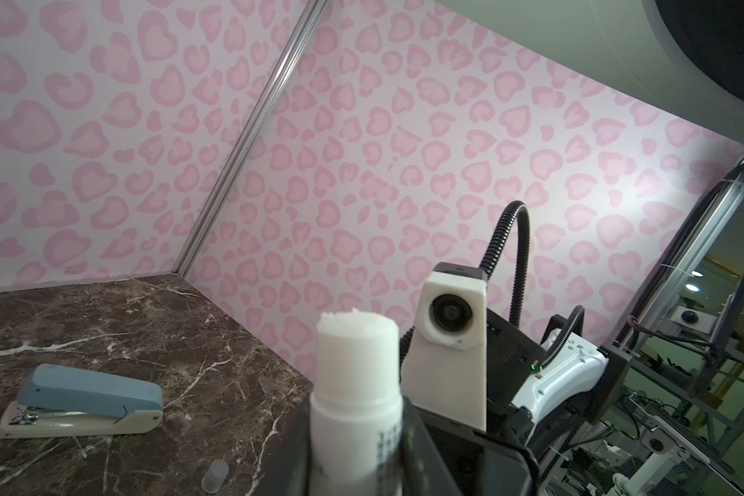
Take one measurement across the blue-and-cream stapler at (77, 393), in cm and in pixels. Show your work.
Physical size ~ 7.7 cm
Endpoints: (77, 368), (79, 436)
Size in the image = sqrt((79 - 77)**2 + (436 - 368)**2) = 68 px
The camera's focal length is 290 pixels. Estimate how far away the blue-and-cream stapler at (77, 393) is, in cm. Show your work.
Depth = focal length * physical size / size in the image = 290 * 7.7 / 68 = 32.8 cm
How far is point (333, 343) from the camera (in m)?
0.071
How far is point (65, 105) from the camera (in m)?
0.438
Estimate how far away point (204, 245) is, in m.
0.844
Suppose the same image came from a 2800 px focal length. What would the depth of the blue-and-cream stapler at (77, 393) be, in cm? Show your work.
Depth = focal length * physical size / size in the image = 2800 * 7.7 / 68 = 317.1 cm
